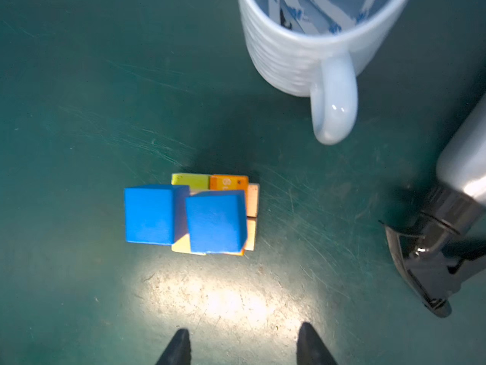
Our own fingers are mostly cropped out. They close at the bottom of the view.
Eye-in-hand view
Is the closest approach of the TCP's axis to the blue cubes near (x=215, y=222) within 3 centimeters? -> yes
